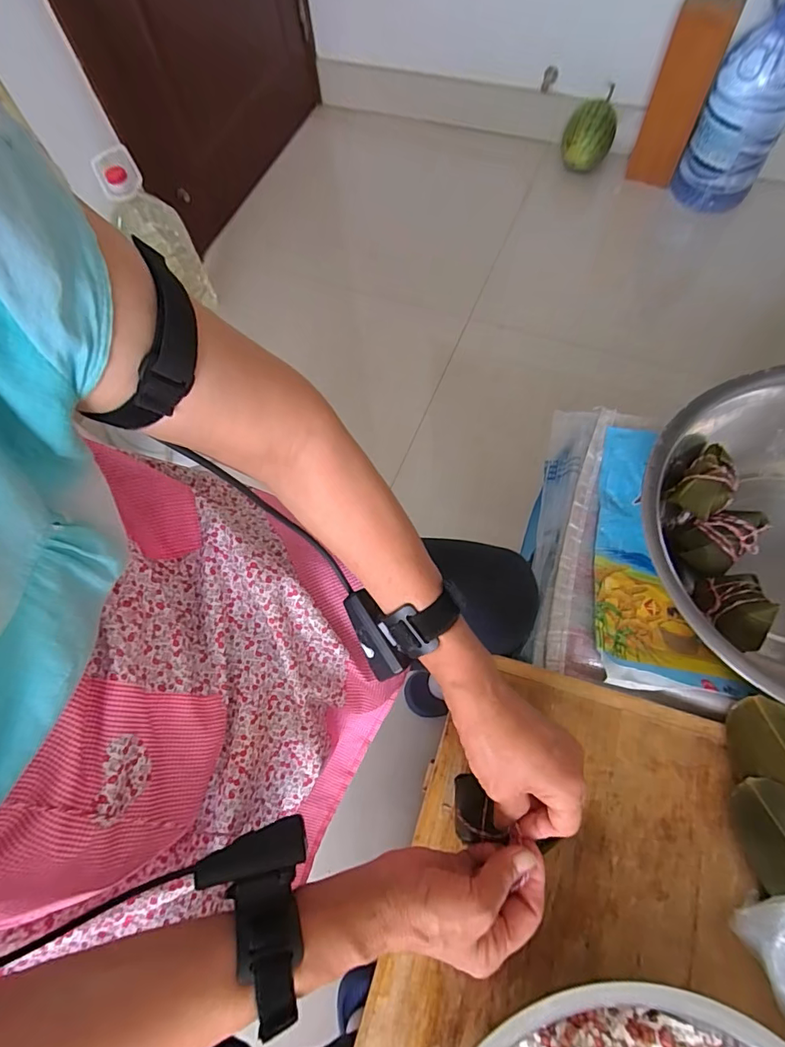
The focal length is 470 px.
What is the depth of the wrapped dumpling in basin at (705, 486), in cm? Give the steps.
Edges: (703, 442), (703, 521)
Physical span ~ 8.9 cm
Span in the image = 521 - 442 = 79 px
Depth = focal length * physical span / span in the image = 470 * 8.9 / 79 = 52.9 cm
